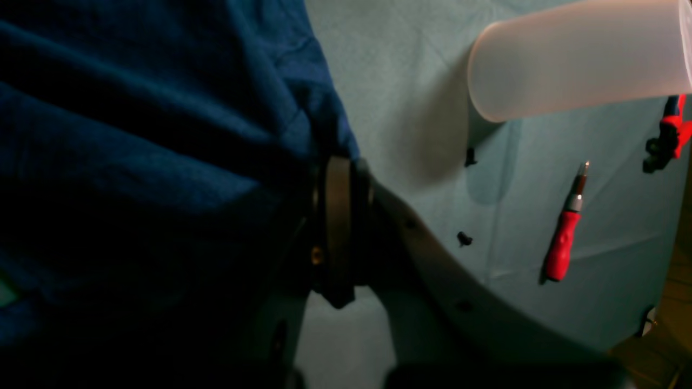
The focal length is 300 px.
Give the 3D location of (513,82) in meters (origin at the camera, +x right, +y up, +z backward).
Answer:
(0.130, 0.087, -0.228)

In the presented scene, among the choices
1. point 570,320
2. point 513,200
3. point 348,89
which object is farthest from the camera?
point 570,320

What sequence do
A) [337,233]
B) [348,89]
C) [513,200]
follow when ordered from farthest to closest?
[513,200]
[348,89]
[337,233]

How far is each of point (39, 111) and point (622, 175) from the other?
24.45 inches

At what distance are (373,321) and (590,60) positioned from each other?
0.242 m

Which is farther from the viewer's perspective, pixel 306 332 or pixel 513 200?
pixel 513 200

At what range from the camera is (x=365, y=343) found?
250 millimetres

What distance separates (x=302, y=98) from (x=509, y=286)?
0.323 meters

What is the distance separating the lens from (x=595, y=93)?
196 mm

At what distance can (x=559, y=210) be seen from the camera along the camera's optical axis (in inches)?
14.38

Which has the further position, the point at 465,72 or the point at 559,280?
the point at 559,280

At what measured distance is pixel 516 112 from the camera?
0.810ft

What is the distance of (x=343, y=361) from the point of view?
24.1 centimetres

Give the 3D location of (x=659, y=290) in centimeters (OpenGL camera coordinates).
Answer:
(69.2, -21.1, -64.2)

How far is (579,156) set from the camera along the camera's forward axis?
36.7 centimetres

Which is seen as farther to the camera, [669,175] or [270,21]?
[669,175]

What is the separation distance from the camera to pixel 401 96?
225 mm

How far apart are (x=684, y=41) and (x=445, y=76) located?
13.4 centimetres

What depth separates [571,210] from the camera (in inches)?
14.30

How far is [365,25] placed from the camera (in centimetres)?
19.9

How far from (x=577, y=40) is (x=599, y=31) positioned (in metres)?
0.011

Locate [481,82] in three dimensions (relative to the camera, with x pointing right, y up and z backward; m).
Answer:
(0.114, 0.095, -0.249)

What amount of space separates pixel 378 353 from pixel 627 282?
1.796 feet
